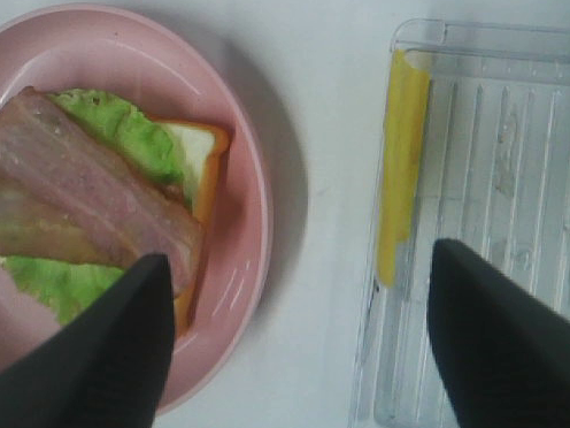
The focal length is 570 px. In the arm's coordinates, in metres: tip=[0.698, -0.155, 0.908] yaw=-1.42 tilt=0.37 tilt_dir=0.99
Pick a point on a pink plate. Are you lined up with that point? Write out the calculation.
Pink plate: pixel (71, 45)
Where the gripper would land: (375, 165)
Gap right in the picture ≈ -0.163 m
Gap up in the picture ≈ 0.056 m
Picture right, in the arm's axes = (cos(yaw), sin(yaw)) = (cos(-1.42), sin(-1.42)) = (0.150, -0.989)
Picture up, in the arm's axes = (-sin(yaw), cos(yaw)) = (0.989, 0.150)
Move = gap right · picture right + gap up · picture up = -0.163 · (0.150, -0.989) + 0.056 · (0.989, 0.150) = (0.031, 0.170) m
New position = tip + move = (0.698, -0.155) + (0.031, 0.170) = (0.729, 0.015) m
Length of the move = √(0.031² + 0.170²) = 0.173 m
Lined up (within 0.02 m)? 0.173 ≥ 0.02, so no
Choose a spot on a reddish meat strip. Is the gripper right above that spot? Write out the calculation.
Reddish meat strip: pixel (32, 143)
Where the gripper would land: (375, 165)
Gap right in the picture ≈ -0.168 m
Gap up in the picture ≈ 0.007 m
Picture right, in the arm's axes = (cos(yaw), sin(yaw)) = (cos(-1.42), sin(-1.42)) = (0.150, -0.989)
Picture up, in the arm's axes = (-sin(yaw), cos(yaw)) = (0.989, 0.150)
Move = gap right · picture right + gap up · picture up = -0.168 · (0.150, -0.989) + 0.007 · (0.989, 0.150) = (-0.018, 0.167) m
New position = tip + move = (0.698, -0.155) + (-0.018, 0.167) = (0.680, 0.012) m
Length of the move = √((-0.018)² + 0.167²) = 0.168 m
Lined up (within 0.02 m)? 0.168 ≥ 0.02, so no
